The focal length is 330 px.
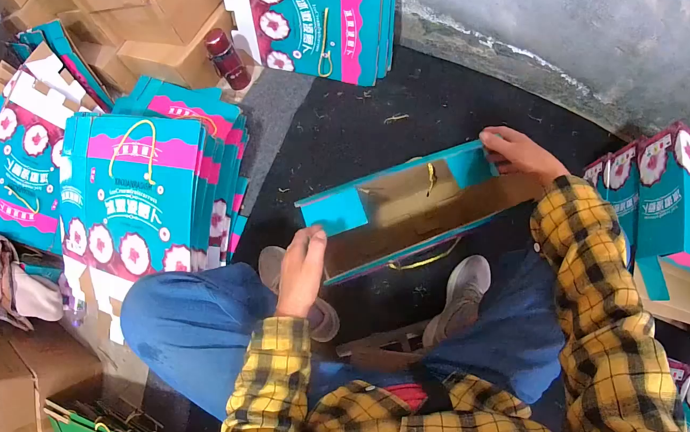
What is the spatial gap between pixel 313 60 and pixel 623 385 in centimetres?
94.4

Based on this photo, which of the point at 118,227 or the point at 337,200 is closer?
the point at 337,200

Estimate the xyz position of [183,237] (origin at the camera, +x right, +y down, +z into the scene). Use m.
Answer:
(-0.322, 0.040, 0.599)

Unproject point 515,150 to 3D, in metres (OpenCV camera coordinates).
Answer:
(0.235, -0.092, 0.407)

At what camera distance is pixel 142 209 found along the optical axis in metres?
0.600

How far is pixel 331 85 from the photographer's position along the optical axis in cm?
89.0

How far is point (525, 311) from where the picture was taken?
387 millimetres

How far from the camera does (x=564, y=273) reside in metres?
0.313

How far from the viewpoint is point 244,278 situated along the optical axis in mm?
545

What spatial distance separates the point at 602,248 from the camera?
0.283 meters

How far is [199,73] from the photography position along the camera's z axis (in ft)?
2.752

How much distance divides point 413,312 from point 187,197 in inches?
22.15

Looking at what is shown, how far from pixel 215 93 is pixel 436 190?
650mm

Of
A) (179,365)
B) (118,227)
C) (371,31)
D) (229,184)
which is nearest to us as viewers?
(179,365)

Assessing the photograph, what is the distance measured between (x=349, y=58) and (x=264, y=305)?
0.646m

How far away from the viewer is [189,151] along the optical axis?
0.573m

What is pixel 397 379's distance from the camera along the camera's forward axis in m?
0.393

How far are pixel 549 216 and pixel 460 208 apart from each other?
41.8 centimetres

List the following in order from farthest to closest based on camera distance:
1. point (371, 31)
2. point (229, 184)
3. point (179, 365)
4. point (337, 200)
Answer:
point (229, 184) → point (371, 31) → point (337, 200) → point (179, 365)

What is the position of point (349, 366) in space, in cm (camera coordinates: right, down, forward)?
(0.3, 22.3, 45.3)

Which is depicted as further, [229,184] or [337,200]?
[229,184]

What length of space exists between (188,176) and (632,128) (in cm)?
122.4
